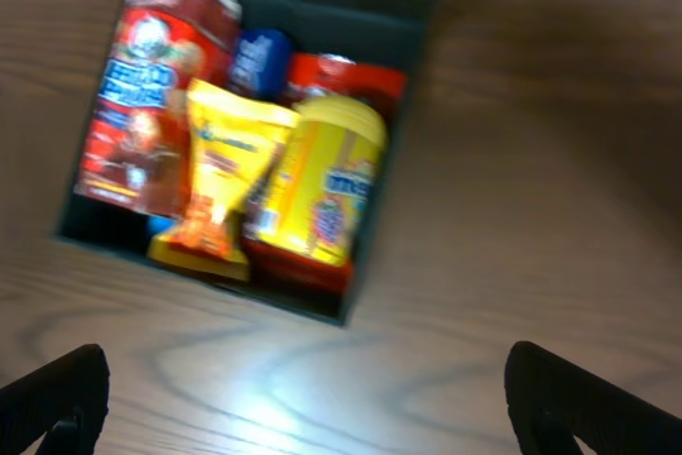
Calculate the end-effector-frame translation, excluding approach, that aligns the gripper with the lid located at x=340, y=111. right 2.1 cm; up 3.2 cm
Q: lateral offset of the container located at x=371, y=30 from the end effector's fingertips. right 4.5 cm
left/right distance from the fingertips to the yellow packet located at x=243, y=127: left 3.8 cm
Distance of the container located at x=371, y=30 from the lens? 27.3 cm
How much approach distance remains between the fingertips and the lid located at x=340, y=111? 17.2 cm
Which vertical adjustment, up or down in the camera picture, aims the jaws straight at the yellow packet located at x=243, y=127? up
